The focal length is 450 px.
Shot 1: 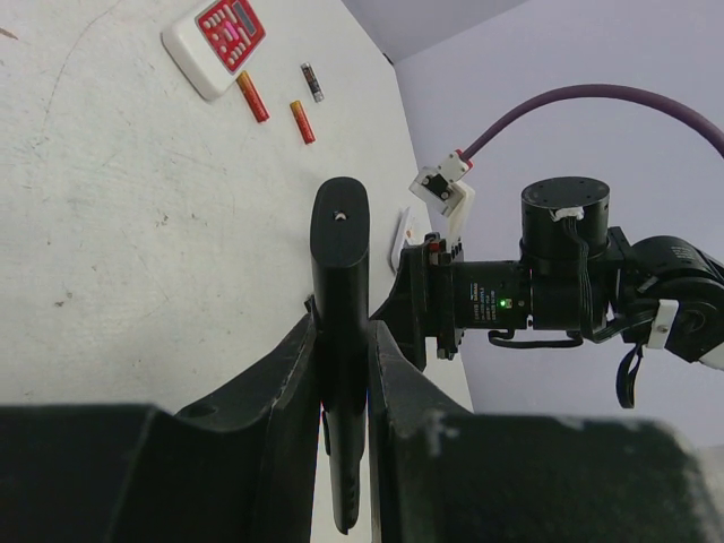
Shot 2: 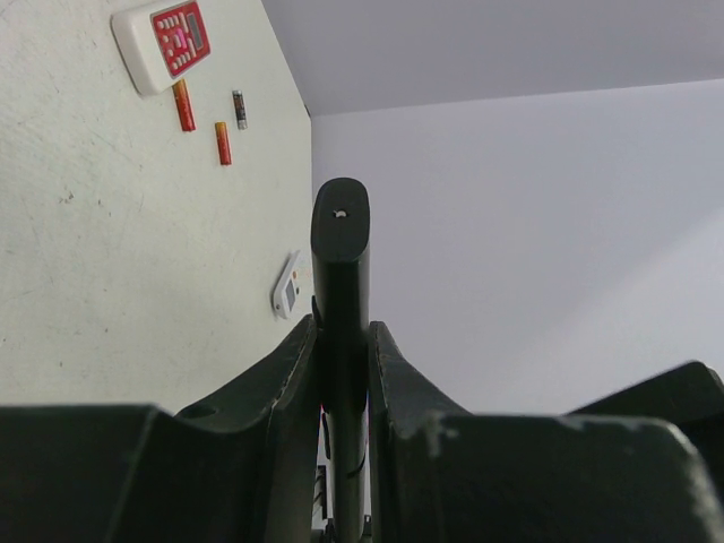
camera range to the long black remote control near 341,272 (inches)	3.9
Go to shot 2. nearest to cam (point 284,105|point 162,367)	point 162,367
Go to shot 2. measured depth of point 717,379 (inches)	6.6
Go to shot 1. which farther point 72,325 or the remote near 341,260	point 72,325
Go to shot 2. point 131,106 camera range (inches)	12.4
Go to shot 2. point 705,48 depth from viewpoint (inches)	31.9
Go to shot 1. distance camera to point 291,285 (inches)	14.8
